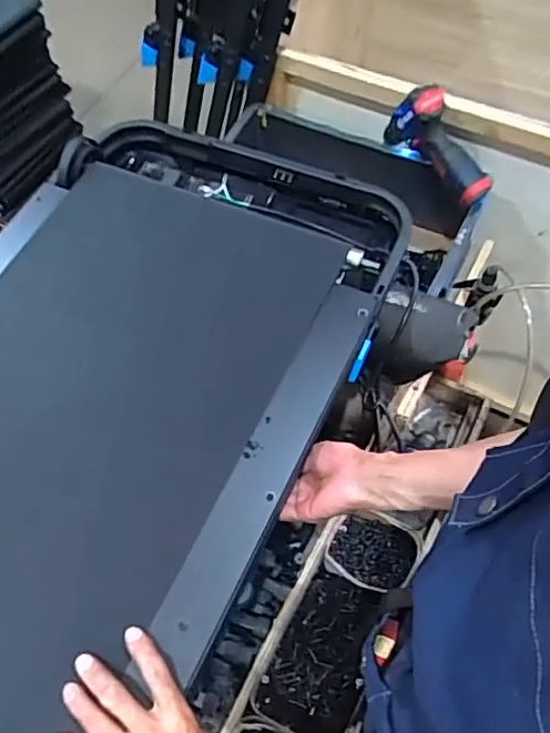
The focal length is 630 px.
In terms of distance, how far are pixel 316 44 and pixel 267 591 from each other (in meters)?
1.364

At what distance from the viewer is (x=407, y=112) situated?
1.103 metres

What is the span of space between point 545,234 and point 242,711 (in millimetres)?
976

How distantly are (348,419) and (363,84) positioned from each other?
61.5cm

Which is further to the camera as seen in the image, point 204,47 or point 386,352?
point 204,47

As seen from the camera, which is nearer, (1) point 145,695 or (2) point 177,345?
(1) point 145,695

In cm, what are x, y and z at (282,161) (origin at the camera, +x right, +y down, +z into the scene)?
(0.9, -28.9, 92.7)

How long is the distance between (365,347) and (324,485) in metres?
0.200

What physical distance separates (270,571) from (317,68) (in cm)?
90.5

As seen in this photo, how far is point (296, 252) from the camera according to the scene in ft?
2.803

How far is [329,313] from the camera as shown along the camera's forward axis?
0.773 metres

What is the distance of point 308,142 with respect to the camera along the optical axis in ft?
4.134

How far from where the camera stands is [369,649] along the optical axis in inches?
22.21

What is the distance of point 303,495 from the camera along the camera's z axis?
0.682 meters

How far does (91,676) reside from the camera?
511 millimetres

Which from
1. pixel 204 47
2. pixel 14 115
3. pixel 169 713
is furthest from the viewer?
pixel 14 115

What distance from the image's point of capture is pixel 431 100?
1091mm

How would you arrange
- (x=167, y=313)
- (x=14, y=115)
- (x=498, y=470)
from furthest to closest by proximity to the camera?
(x=14, y=115) > (x=167, y=313) > (x=498, y=470)

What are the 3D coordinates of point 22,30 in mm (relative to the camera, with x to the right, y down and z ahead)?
(-680, -896, 1752)

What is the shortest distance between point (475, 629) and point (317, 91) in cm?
114.7

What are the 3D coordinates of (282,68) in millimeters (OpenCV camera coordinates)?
(12, -557, 1245)

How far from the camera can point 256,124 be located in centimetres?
128.0

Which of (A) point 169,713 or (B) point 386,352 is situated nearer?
(A) point 169,713
